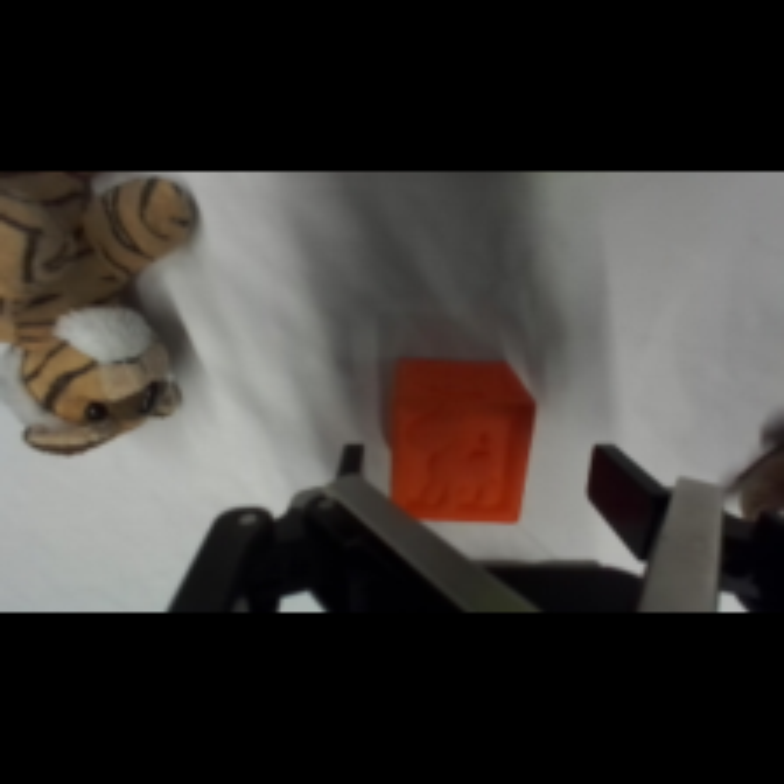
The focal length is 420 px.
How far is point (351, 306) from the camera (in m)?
0.20
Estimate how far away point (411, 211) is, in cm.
18.3
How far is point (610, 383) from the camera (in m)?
0.21
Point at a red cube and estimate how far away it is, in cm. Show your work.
Pixel: (460, 439)
Endpoints: (390, 439), (530, 439)
Apparent size = 530 - 390 = 140 px
True size ≈ 5.6 cm
Distance from the camera = focal length · true size / apparent size = 420 · 5.6 / 140 = 16.8 cm
